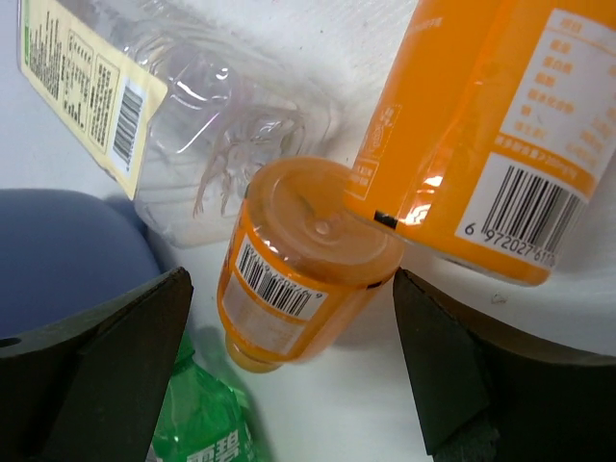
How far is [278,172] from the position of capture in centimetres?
12.7

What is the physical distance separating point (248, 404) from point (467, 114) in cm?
24.5

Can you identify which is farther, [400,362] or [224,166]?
[400,362]

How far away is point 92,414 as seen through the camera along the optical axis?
0.082m

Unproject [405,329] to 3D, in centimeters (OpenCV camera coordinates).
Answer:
(3.5, 3.3, 13.5)

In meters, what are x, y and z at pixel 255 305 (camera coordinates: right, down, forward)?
(-0.017, 0.022, 0.121)

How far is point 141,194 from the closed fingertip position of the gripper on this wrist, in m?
0.070

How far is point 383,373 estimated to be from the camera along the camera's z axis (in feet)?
0.622

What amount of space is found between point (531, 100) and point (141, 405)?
0.126 meters

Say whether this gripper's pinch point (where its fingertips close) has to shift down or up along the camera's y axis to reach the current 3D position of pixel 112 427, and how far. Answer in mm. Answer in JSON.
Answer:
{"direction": "down", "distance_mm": 30}

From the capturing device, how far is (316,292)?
0.111 m

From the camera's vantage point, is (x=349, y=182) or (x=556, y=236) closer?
(x=556, y=236)

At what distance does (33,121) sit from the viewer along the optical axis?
0.420 metres

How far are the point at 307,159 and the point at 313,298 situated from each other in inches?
1.99

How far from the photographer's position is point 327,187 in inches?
5.14

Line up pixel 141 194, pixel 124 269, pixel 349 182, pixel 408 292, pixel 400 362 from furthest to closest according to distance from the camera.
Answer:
pixel 124 269 → pixel 400 362 → pixel 141 194 → pixel 408 292 → pixel 349 182

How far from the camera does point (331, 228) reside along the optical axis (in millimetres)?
122

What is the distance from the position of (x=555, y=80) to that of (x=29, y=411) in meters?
0.118

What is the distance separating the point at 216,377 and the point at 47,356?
0.684ft

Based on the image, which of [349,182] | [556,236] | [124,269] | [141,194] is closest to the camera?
[556,236]

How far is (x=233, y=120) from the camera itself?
14.0 cm

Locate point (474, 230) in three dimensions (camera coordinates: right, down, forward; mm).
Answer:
(37, -1, 85)

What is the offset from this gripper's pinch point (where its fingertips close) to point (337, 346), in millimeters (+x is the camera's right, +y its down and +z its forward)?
(22, 43, 56)

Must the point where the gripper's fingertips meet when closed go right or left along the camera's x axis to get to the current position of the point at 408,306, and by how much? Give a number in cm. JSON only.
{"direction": "right", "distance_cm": 4.1}

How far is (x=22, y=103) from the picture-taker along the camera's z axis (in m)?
0.428

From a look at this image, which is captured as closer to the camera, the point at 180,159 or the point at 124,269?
the point at 180,159

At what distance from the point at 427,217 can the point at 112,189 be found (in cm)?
32.0
